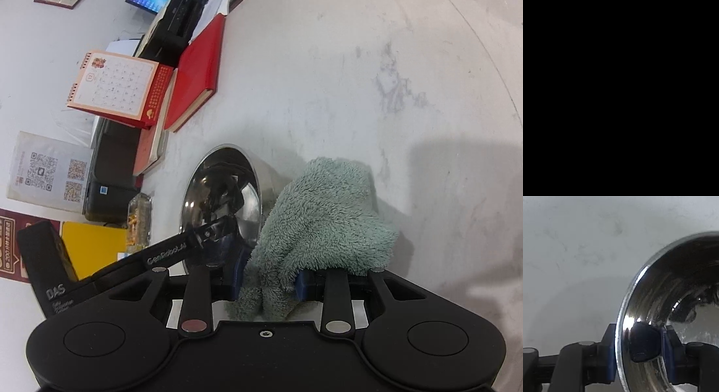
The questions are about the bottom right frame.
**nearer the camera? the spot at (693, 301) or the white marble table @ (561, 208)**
The spot at (693, 301) is nearer the lens.

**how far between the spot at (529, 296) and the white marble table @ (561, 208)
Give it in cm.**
Straight line: 8.4cm.

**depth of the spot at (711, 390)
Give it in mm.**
Looks like 71mm.

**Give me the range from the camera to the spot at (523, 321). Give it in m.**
I'd estimate 0.188m.

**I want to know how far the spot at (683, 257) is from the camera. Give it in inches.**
Somewhere near 5.8in.

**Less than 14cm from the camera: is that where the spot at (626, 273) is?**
No.

